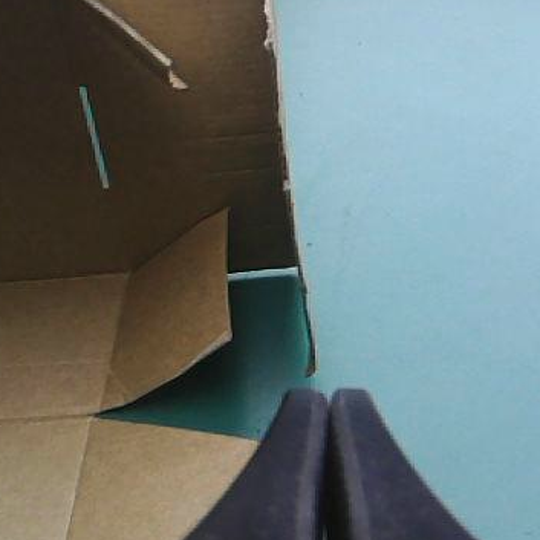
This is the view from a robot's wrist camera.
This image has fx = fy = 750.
**Question:** Forward distance along the approach axis, fingertips to the brown box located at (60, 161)? Round it.
**Answer:** About 11 inches.

**Question:** How much do the fingers need to go left or right to get in line with the brown box? Round it.
**Answer:** Left by 5 inches.

